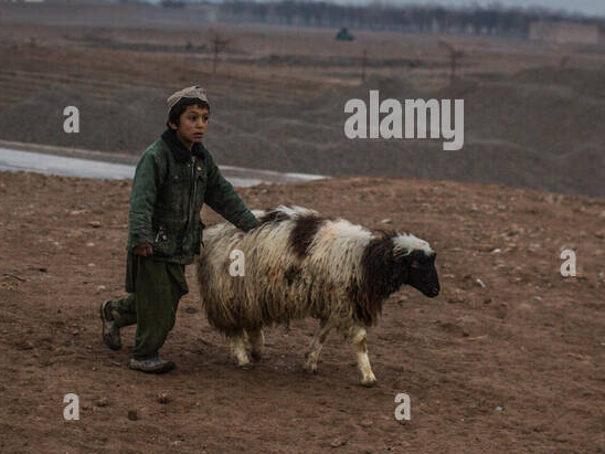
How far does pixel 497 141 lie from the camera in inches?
1098

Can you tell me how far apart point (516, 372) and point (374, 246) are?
5.55 ft

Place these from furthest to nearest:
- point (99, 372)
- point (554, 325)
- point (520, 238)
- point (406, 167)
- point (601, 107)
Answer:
point (601, 107) → point (406, 167) → point (520, 238) → point (554, 325) → point (99, 372)

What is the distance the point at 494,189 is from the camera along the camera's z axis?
15497 mm

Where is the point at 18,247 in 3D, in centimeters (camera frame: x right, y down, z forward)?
(-269, 19, 1030)

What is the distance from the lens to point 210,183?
7.05 meters

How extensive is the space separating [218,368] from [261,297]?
23.7 inches

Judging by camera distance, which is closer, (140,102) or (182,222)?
(182,222)

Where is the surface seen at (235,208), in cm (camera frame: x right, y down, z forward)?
(-45, -13, 721)

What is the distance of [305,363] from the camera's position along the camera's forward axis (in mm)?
7539

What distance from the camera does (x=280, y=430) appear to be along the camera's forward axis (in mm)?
6189

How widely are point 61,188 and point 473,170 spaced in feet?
46.9

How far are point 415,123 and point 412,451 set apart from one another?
27389 mm

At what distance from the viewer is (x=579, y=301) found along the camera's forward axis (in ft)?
33.8

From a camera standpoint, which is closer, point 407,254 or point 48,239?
point 407,254

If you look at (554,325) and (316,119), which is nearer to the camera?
(554,325)

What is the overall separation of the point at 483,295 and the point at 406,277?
303cm

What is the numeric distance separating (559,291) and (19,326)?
5.44 m

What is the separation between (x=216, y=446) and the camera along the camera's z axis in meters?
5.84

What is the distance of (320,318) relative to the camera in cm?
733

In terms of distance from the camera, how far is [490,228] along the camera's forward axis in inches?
497

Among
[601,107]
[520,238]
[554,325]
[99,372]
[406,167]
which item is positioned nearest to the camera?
[99,372]

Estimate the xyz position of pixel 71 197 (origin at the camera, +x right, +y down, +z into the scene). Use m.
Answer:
(-2.82, -0.38, 13.19)
